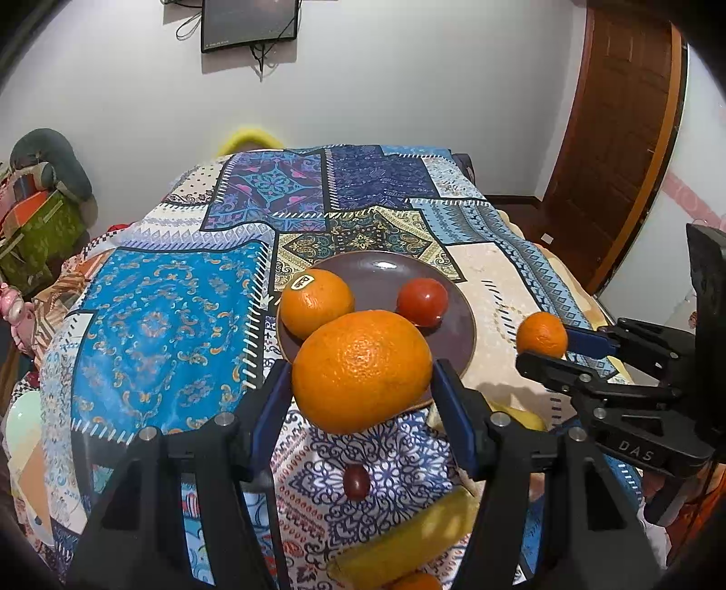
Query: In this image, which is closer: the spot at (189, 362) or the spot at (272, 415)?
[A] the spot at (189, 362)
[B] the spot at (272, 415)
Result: B
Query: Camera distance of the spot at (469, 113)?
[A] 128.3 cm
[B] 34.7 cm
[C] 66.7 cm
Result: A
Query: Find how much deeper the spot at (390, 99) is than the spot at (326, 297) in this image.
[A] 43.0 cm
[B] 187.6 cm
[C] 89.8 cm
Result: C
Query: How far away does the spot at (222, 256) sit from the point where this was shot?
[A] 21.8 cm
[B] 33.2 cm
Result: B
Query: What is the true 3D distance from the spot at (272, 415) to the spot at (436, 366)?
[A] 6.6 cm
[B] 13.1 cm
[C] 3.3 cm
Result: A
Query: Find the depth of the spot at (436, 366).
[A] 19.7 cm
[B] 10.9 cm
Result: B
